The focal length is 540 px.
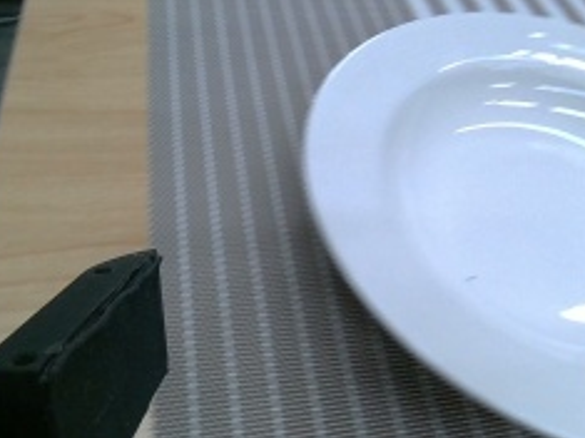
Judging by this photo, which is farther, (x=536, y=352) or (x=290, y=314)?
(x=290, y=314)

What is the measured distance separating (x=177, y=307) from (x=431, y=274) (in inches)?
3.53

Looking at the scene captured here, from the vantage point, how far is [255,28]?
0.303m

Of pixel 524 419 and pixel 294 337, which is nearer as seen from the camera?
pixel 524 419

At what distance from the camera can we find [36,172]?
0.230 metres

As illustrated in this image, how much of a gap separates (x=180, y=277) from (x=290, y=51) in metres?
0.148

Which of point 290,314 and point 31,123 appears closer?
point 290,314

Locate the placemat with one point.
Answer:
(232,200)

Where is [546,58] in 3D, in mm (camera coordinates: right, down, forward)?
(120, -76, 249)

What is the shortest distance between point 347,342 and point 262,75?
15.0cm

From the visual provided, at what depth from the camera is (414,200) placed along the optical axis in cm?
21.6

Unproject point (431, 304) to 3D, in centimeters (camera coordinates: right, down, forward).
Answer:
(4.3, 2.7, 16.4)

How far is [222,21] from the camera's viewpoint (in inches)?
12.02

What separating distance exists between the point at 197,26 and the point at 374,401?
0.725 feet

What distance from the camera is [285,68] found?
0.929 ft

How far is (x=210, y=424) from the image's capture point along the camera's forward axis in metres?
0.170

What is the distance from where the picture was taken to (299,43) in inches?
11.70

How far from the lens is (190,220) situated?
21.9 centimetres

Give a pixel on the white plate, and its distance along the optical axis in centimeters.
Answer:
(556, 185), 23.1 centimeters
